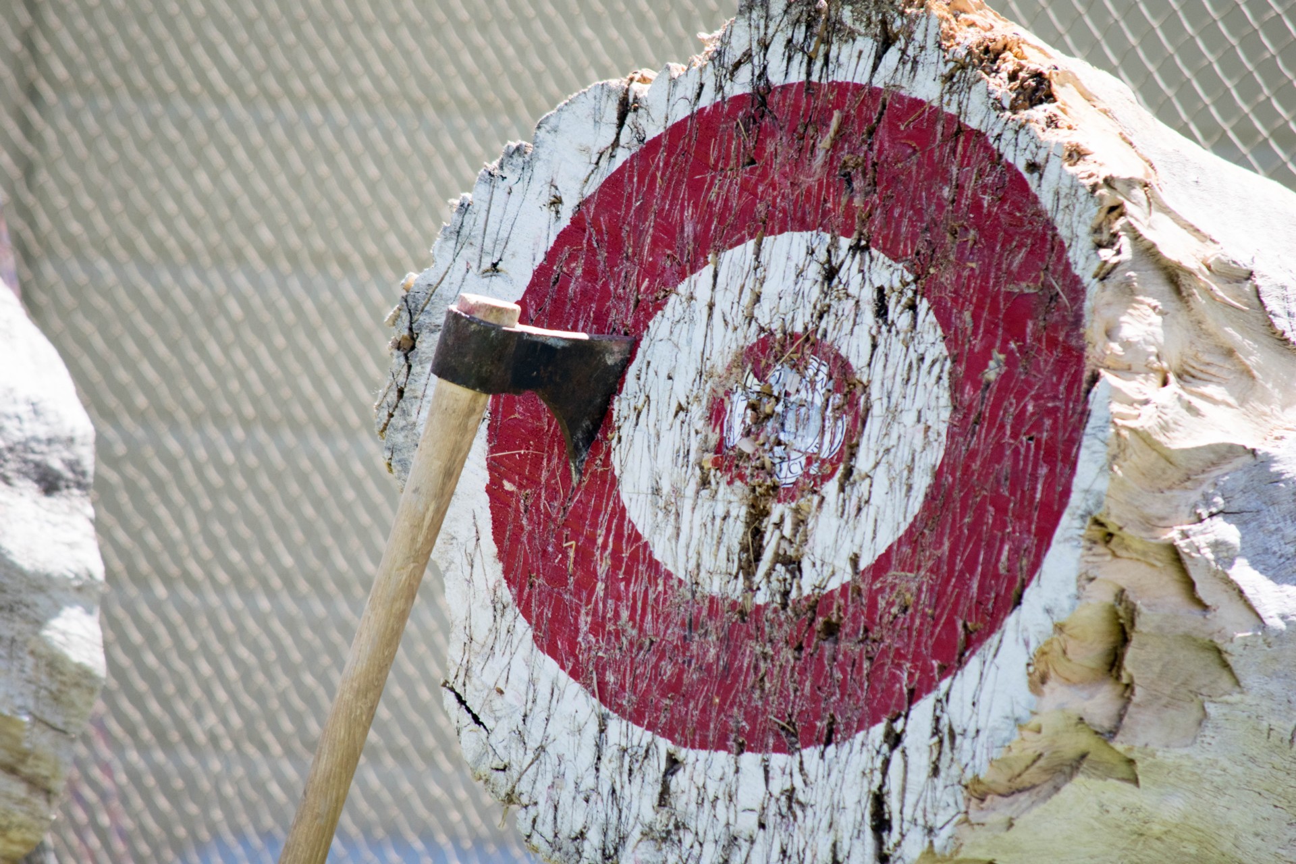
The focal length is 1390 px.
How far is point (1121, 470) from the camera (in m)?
1.059
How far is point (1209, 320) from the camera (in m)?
1.133
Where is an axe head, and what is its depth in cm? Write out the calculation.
Position in the image: (535, 367)
Edges: (442, 331), (611, 398)
Apparent size = √((611 − 442)² + (398 − 331)²) = 182 px
Actual size ≈ 16.3 cm
Distance from the camera = focal length × actual size / apparent size = 1390 × 16.3 / 182 = 124.5 cm
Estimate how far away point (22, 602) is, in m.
1.382
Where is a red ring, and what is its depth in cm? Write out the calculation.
Position in the image: (975, 477)
Edges: (680, 741), (923, 104)
Apparent size = √((923 − 680)² + (741 − 104)²) = 682 px
Actual size ≈ 59.5 cm
Distance from the camera = focal length × actual size / apparent size = 1390 × 59.5 / 682 = 121.3 cm
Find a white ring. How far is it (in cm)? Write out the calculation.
Position in the image: (711, 367)
Edges: (687, 579), (874, 250)
Apparent size = √((874 − 687)² + (579 − 250)²) = 378 px
Actual size ≈ 33.7 cm
Distance from the camera = focal length × actual size / apparent size = 1390 × 33.7 / 378 = 123.9 cm
